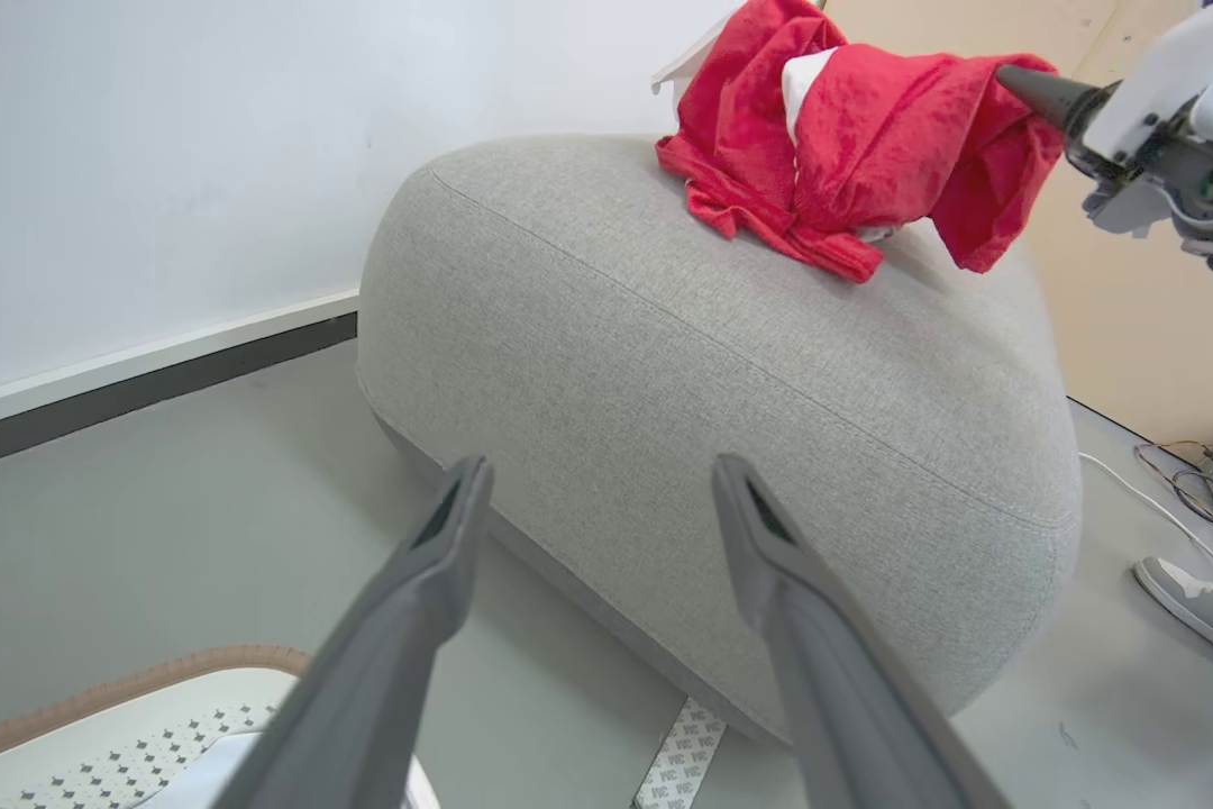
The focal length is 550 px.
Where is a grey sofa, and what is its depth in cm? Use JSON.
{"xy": [710, 371], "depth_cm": 33.1}
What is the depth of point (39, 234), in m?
0.42
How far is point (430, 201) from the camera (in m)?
0.41
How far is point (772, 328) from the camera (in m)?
0.34
